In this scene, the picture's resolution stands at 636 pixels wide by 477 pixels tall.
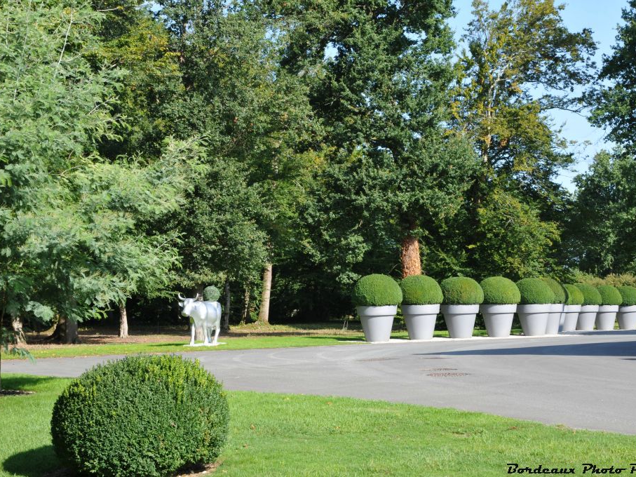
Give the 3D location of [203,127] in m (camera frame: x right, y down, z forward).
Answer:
(-4.19, -4.05, 27.72)

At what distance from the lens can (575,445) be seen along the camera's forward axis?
711 centimetres

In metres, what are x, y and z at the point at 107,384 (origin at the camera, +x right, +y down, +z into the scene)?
(-1.89, 1.31, 6.84)

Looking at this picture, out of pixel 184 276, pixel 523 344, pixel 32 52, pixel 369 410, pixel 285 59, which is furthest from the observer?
pixel 285 59

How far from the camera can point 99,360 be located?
18.5 m

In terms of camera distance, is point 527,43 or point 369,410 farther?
point 527,43

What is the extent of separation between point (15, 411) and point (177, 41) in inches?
827

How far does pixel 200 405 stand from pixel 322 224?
87.1ft

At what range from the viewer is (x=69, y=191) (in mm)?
12301

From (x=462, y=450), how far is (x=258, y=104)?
75.3ft

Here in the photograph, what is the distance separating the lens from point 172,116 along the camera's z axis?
2759cm

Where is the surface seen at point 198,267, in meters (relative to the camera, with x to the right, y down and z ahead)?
(-4.47, 1.09, 28.52)

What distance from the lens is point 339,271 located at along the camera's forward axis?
3337cm

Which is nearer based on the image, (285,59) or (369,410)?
(369,410)

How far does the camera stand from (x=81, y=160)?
13.6m

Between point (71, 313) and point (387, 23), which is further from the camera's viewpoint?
point (387, 23)

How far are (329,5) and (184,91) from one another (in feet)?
28.7

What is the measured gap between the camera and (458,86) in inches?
1491

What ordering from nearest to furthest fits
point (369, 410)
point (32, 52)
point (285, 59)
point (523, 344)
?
point (369, 410)
point (32, 52)
point (523, 344)
point (285, 59)

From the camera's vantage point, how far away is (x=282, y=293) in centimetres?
5057

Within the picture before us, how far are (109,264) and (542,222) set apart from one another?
32069 millimetres

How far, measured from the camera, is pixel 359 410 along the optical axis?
9642 millimetres

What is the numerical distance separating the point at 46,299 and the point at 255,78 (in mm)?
18695
